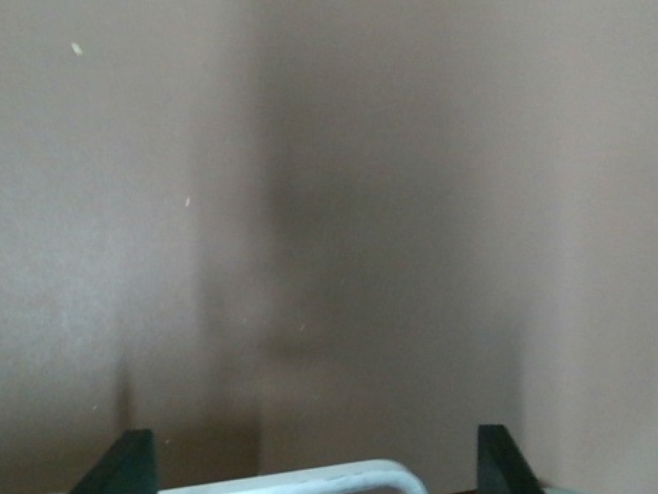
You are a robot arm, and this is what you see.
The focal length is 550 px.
The 3D distance between the handle located at (291,490) and the point at (27,301) comes to 19 cm.
The 3D distance between the point at (94,133) and the point at (264,187) comes to 10 cm.
The 3D distance between the point at (137,298) and the point at (98,429) comes to 8 cm.
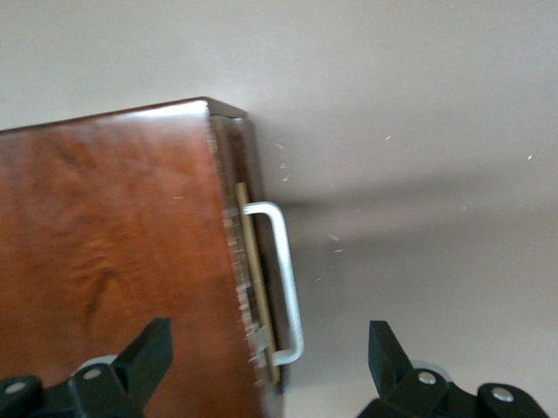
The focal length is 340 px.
The 3D distance between the point at (476,220) and the point at (459,106) comes to 15 cm.
The 3D distance between the point at (2,169) and the point at (47,33) comes to 27 cm.
The 3D distance between the point at (327,226) and the point at (25,327) comes to 34 cm.
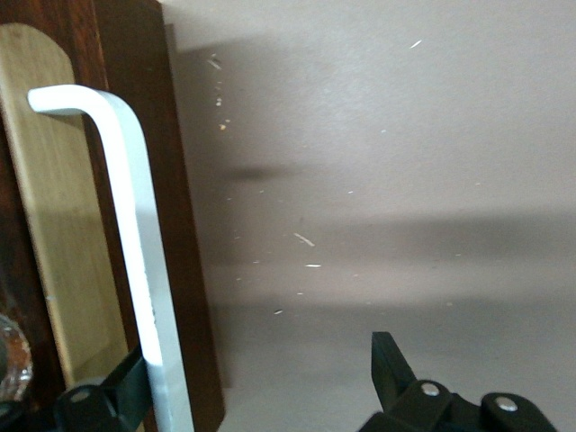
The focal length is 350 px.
The 3D distance between the handle located at (135,243) and the point at (216,283) comes to 17 cm.
The 3D distance between the point at (120,117) and the point at (330,188) comes to 15 cm.
The 3D distance between the point at (358,85) and the point at (509,207) comes to 12 cm.
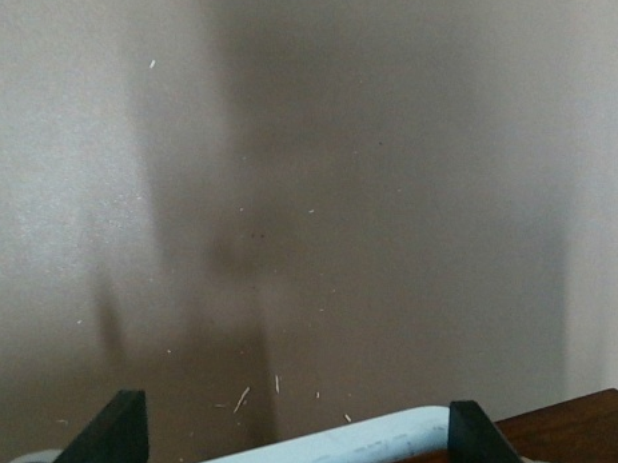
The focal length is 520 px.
The 3D distance between the handle located at (292,462) and the point at (188,446) comes to 17 cm.
The 3D distance between the point at (385,120) and the point at (136,420) comes to 19 cm.
The 3D distance between the point at (543,188) and the point at (573,168) comes to 2 cm.
